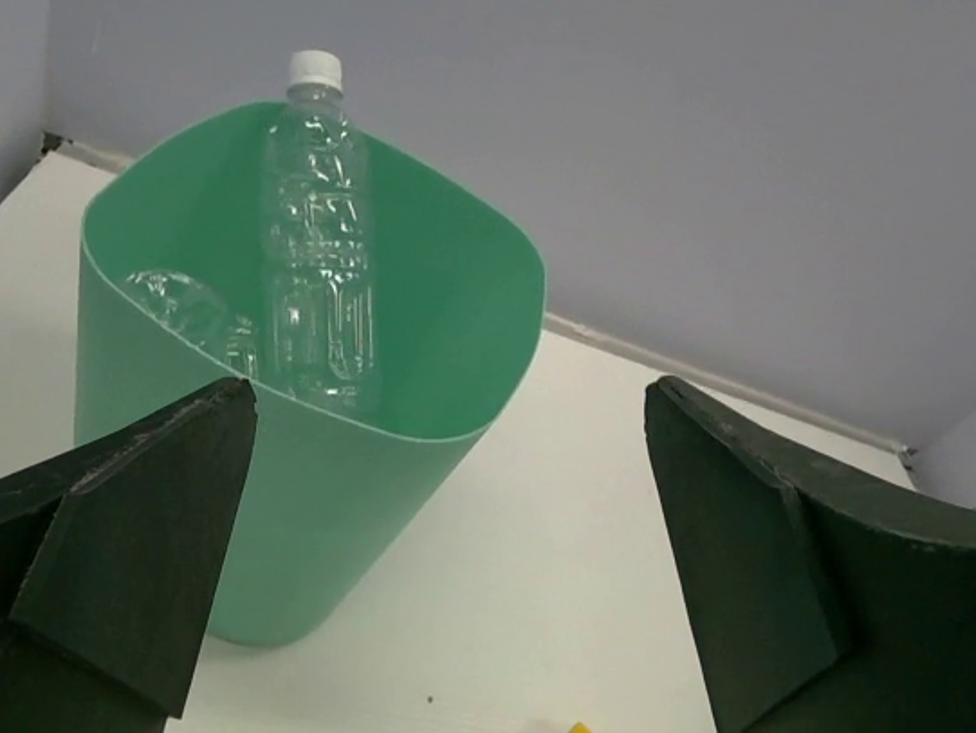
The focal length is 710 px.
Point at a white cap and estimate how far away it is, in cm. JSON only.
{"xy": [316, 69], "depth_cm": 40.1}
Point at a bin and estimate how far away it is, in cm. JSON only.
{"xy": [325, 499], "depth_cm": 30.9}
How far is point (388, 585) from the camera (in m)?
0.511
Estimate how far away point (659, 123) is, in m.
0.690
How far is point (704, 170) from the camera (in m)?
0.723
